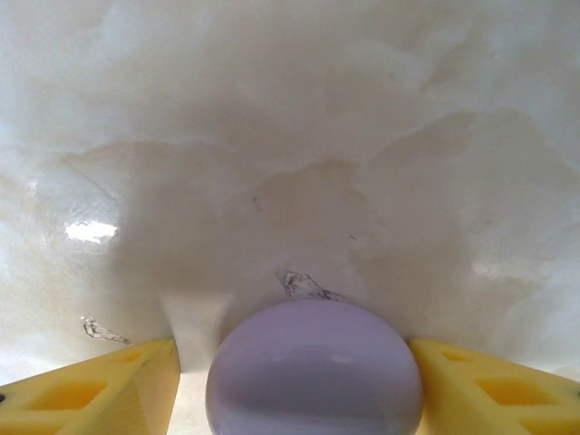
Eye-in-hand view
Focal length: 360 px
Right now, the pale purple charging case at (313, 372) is 2.3 centimeters from the gripper tips.
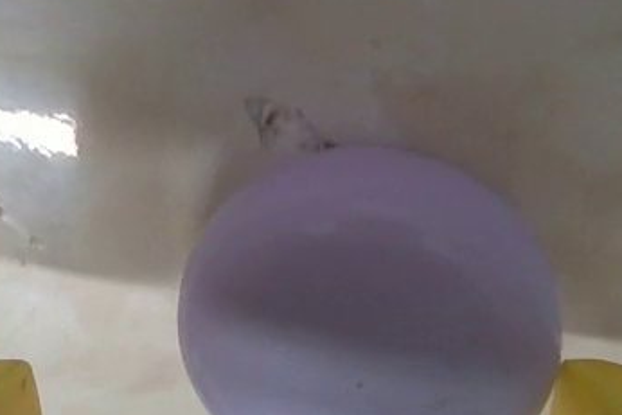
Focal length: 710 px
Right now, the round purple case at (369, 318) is 1.8 centimeters from the gripper tips.
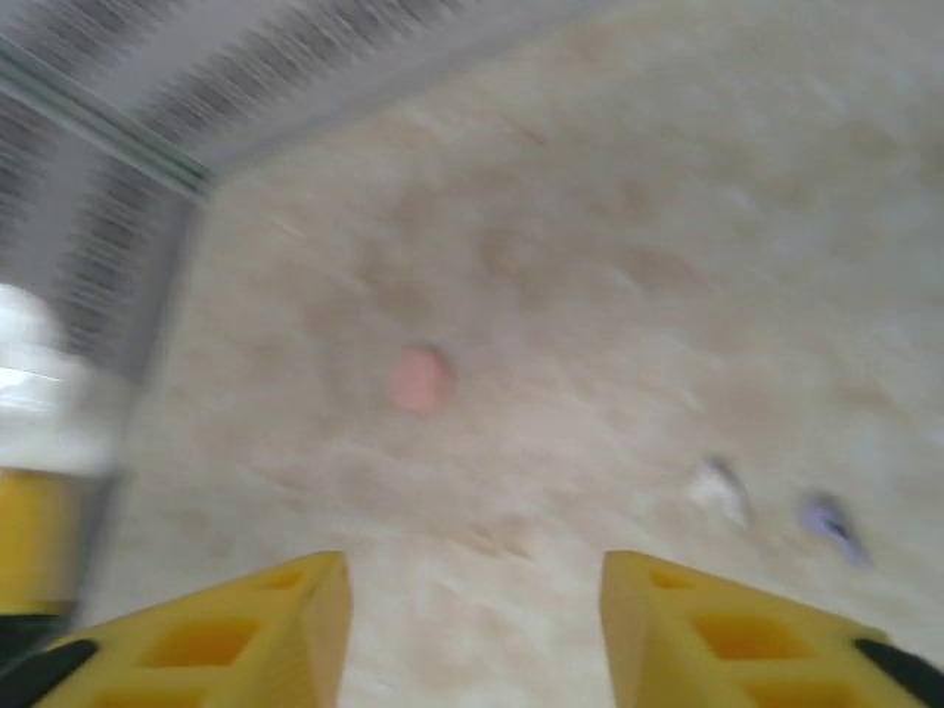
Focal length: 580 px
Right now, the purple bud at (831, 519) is 25.3 centimeters from the gripper tips.
